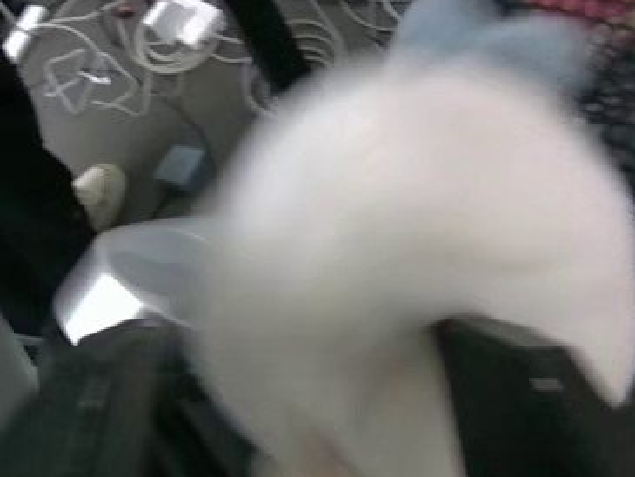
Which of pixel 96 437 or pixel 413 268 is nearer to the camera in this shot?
pixel 96 437

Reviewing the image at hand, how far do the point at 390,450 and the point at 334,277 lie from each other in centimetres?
3.2

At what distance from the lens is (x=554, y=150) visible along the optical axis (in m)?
0.110

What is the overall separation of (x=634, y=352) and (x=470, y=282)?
0.029m

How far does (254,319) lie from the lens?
10.0cm

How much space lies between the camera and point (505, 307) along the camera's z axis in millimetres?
106

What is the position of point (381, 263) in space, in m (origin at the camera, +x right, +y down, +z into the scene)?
(0.009, 0.004, 0.098)

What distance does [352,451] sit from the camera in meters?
0.108

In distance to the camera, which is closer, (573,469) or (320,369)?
(573,469)

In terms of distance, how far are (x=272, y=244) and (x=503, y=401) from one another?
37 millimetres

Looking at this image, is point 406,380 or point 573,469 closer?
point 573,469

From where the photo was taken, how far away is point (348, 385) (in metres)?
0.104

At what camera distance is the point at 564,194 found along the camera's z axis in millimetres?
108

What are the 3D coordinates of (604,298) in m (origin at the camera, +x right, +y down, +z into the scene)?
(0.043, 0.009, 0.110)

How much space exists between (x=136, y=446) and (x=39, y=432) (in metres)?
0.011

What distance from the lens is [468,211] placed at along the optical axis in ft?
0.325

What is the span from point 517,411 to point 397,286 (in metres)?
0.023

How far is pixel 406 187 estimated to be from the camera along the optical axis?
9.7 cm

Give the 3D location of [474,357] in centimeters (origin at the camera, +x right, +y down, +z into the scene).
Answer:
(2.1, 1.6, 9.7)

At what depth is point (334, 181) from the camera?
0.321 ft
